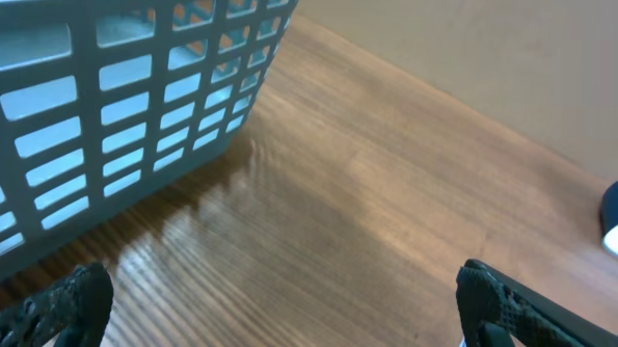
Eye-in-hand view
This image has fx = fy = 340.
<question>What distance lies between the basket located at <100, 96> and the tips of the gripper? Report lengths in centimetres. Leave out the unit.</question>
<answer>11.7</answer>
